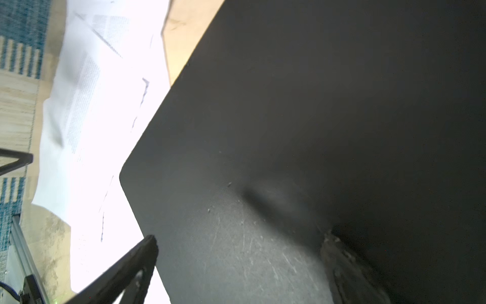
Prompt: Along the direction of approach, how far does the files at [105, 132] lie ahead of the tips? Round it. Spell it out.
Response: six inches

Prompt: how far sideways is the files at [105, 132] from the tool tip
Round it. Spell it out.
Response: seven inches to the left

